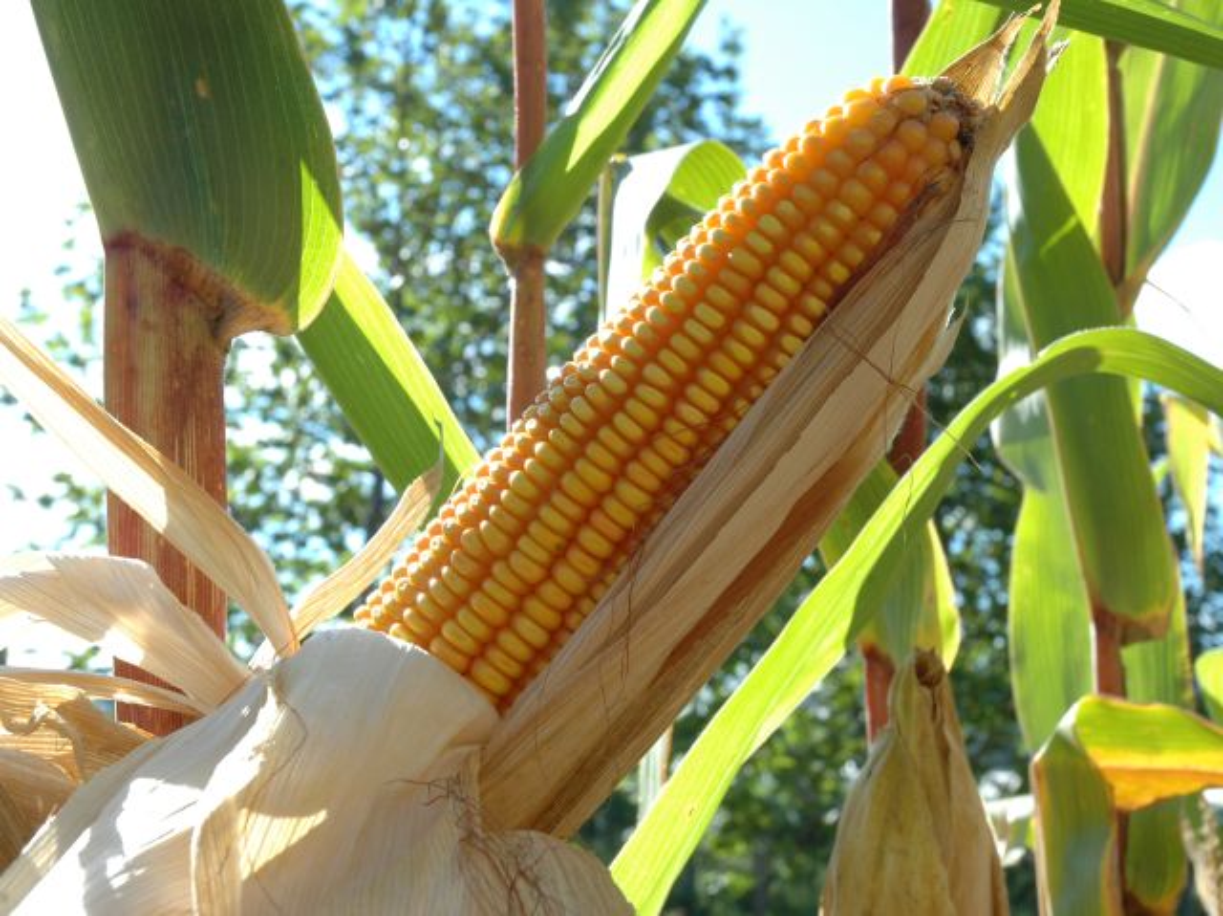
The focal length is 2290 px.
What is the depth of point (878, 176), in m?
0.537
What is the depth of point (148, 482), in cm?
53.8
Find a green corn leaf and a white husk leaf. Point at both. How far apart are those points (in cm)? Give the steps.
Green corn leaf: pixel (1090, 406), depth ≈ 77.4 cm
White husk leaf: pixel (757, 498), depth ≈ 53.1 cm
Offset across the image ≈ 13.1 cm
Depth offset = 77.4 - 53.1 = 24.3 cm
Distance = sqrt(offset across the image^2 + depth offset^2) = sqrt(13.1^2 + 24.3^2) = 27.6 cm
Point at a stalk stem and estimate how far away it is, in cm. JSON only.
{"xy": [169, 419], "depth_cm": 56.4}
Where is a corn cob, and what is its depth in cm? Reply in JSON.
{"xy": [662, 387], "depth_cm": 53.7}
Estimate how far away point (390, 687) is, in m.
0.506
